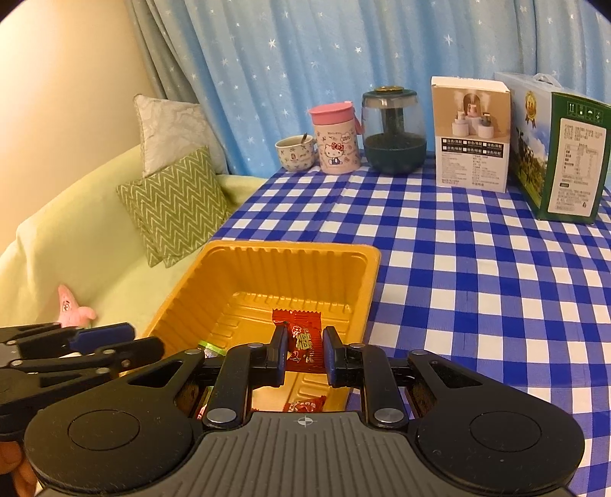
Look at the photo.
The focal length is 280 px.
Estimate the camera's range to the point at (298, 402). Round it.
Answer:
0.23 m
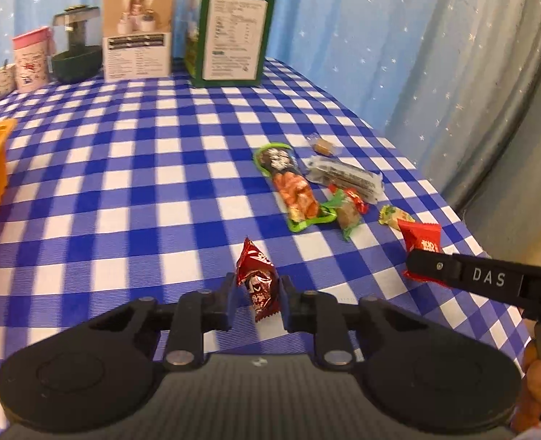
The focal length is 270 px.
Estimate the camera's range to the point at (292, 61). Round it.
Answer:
0.73 m
